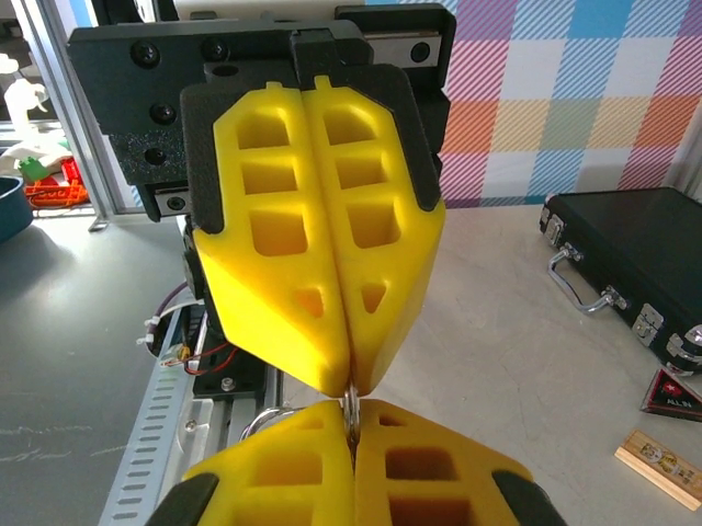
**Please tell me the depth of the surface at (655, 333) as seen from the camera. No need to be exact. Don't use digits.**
Forty-four centimetres.

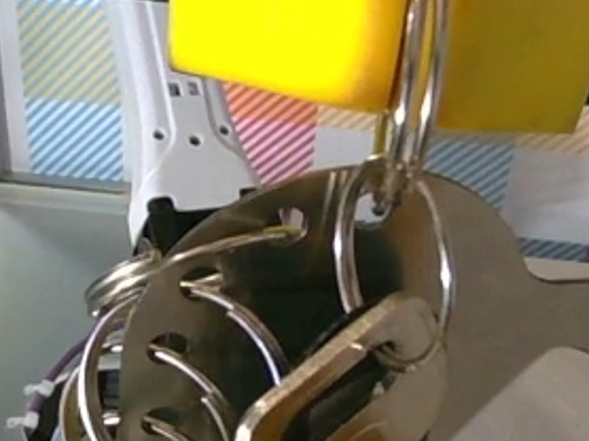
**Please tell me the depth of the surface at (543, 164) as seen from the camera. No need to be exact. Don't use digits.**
Seventy-four centimetres.

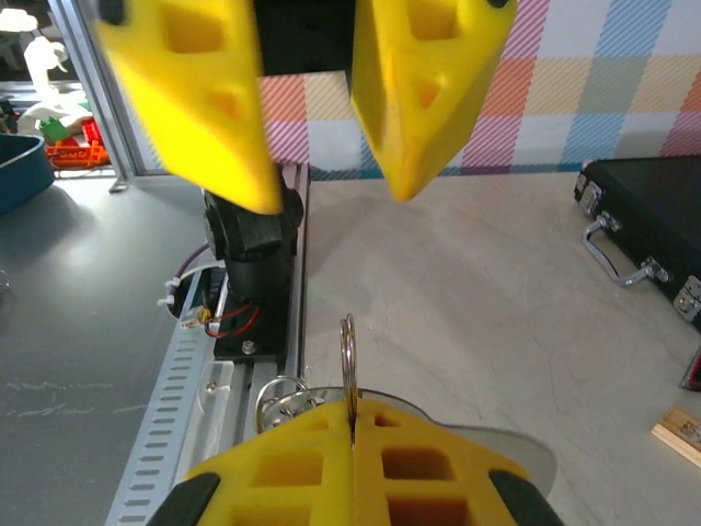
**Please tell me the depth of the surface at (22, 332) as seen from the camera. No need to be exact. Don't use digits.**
Forty-four centimetres.

